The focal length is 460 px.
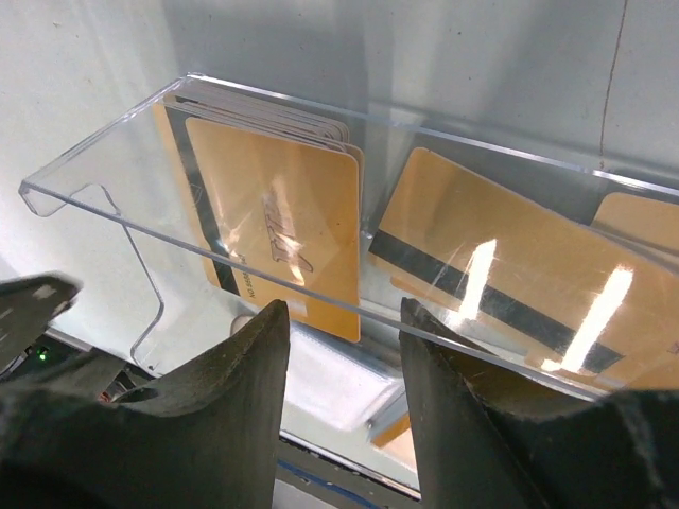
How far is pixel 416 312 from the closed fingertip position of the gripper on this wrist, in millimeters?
29

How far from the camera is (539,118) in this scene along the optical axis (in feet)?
0.35

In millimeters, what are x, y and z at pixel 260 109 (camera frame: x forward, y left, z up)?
(134, 23, 42)

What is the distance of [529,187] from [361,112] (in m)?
0.05

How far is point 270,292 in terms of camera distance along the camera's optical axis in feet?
0.58

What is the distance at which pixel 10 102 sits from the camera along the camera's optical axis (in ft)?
0.66

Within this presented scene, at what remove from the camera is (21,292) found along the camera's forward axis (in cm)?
14.2

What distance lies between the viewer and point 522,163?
4.60 inches

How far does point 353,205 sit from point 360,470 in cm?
28.5

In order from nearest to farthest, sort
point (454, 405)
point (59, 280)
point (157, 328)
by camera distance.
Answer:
point (454, 405)
point (59, 280)
point (157, 328)

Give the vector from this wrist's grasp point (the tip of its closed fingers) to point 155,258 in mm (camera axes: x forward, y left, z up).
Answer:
(96, 100, 16)

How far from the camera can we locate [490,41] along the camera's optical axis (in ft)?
0.33

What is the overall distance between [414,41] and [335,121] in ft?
0.10

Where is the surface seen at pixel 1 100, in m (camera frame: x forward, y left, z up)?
(0.203, 0.150, 0.069)

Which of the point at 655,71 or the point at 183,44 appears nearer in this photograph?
the point at 655,71

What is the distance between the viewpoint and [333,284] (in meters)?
0.16

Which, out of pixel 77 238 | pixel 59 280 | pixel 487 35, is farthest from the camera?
pixel 77 238

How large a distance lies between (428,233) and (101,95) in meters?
0.13

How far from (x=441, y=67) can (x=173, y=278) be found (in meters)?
0.20

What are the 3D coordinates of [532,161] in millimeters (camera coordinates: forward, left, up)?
(116, -49, 24)

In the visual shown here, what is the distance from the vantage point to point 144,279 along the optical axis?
0.27 meters

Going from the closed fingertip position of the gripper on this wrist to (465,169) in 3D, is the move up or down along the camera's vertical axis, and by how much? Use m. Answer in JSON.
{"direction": "up", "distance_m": 0.041}

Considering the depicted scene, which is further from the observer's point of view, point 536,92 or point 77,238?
point 77,238

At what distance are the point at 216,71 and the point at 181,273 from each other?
0.13 metres

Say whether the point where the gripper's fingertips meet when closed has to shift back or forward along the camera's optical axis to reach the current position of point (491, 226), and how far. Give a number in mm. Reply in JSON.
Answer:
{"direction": "back", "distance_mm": 19}

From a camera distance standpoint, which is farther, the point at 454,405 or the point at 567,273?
the point at 567,273

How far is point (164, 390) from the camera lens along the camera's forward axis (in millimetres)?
78
